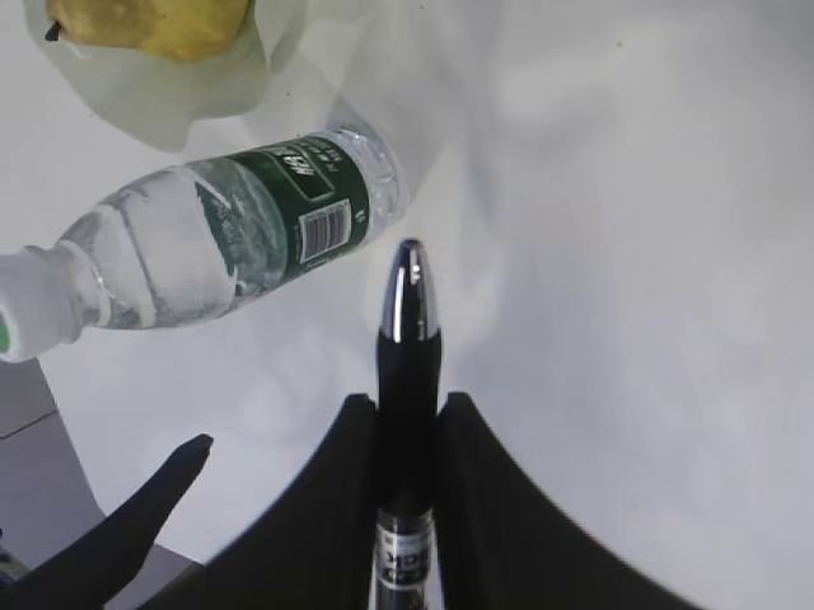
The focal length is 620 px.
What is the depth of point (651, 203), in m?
0.239
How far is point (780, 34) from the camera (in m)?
0.198
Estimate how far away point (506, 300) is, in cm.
29.3
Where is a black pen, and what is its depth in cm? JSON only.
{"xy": [407, 331], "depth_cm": 10.1}
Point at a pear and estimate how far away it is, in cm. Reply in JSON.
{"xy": [154, 23], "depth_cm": 27.9}
